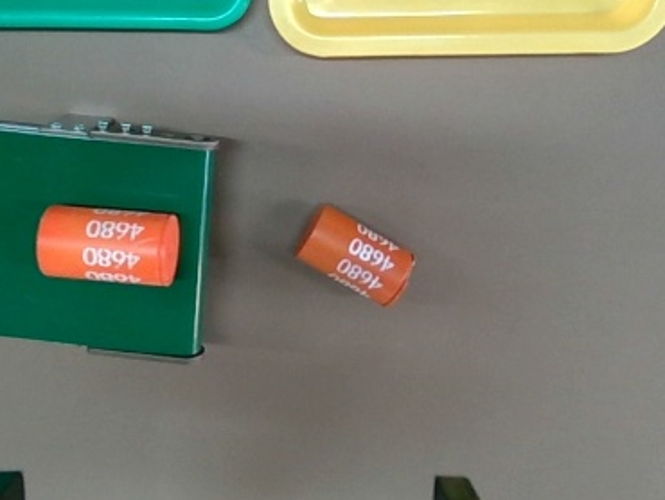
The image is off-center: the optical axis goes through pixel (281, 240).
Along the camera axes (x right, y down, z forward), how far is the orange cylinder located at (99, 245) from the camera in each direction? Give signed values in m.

[-0.116, 0.003, 0.445]

